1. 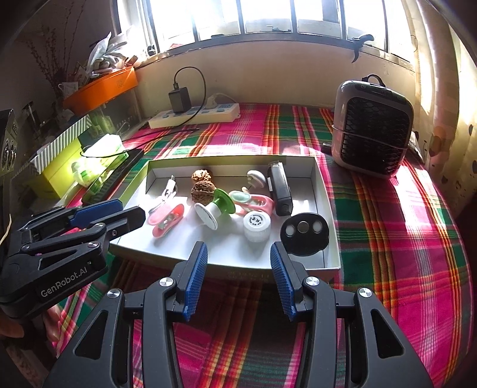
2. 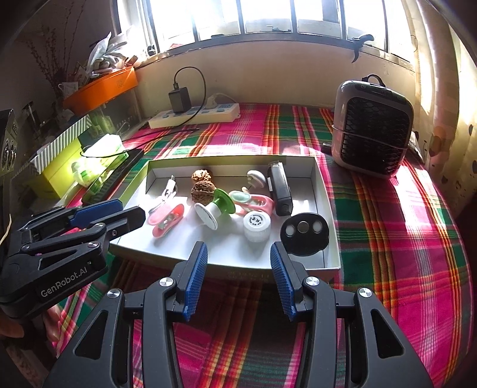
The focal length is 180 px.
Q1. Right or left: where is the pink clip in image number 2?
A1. left

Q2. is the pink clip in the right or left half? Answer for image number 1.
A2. left

